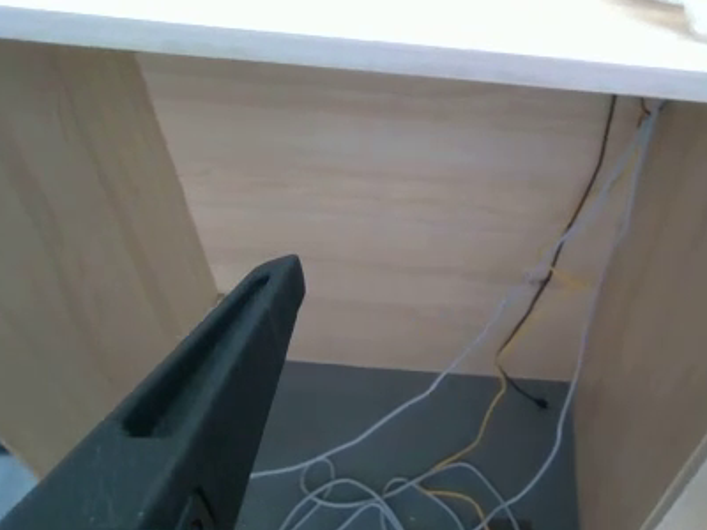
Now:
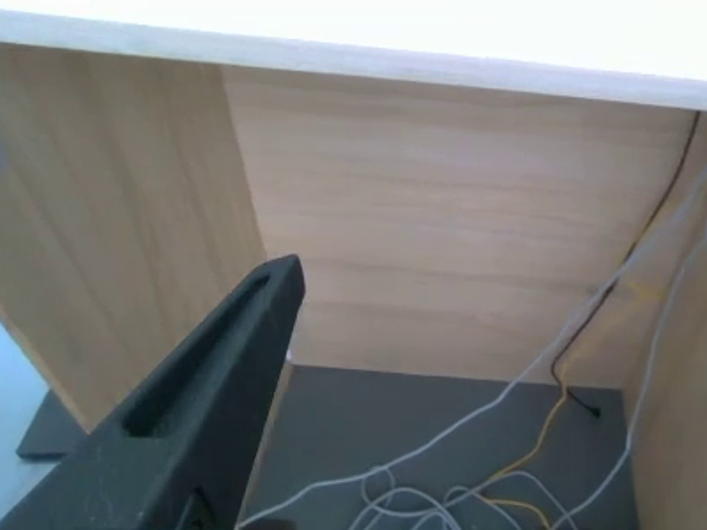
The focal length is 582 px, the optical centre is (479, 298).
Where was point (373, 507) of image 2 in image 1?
[311, 499]
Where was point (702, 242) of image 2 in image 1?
[627, 232]
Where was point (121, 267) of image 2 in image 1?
[13, 253]
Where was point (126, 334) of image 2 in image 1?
[22, 320]
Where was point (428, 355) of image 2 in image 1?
[374, 348]
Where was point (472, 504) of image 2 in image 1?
[411, 495]
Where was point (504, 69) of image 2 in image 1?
[281, 43]
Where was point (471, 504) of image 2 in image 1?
[409, 495]
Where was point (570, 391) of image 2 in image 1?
[512, 382]
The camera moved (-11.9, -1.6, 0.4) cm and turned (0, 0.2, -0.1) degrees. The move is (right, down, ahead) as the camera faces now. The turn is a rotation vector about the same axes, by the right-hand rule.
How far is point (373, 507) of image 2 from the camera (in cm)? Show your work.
Match in image 1: (311, 499)
Lens distortion: small
Corrected for the turn = (311, 499) rotated by (0, -0.2, 0.1) degrees = (308, 499)
Shift in x = 308 - 373 = -65 px
Pixels from centre = 308 - 479 = -171 px
Depth = (focal length * move right - pixels from centre * move ahead) / shift = (582 * (-11.9) - (-171) * 0.4) / (-65) = (-6925.8 - (-68.4)) / (-65) = -6857.4 / (-65) = 105.5 cm
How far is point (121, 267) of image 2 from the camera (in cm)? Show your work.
Match in image 1: (13, 253)
Lens distortion: small
Corrected for the turn = (13, 253) rotated by (0, -0.2, 0.1) degrees = (10, 252)
Shift in x = 10 - 121 = -111 px
Pixels from centre = 10 - 479 = -469 px
Depth = (focal length * move right - pixels from centre * move ahead) / shift = (582 * (-11.9) - (-469) * 0.4) / (-111) = (-6925.8 - (-187.6)) / (-111) = -6738.2 / (-111) = 60.7 cm
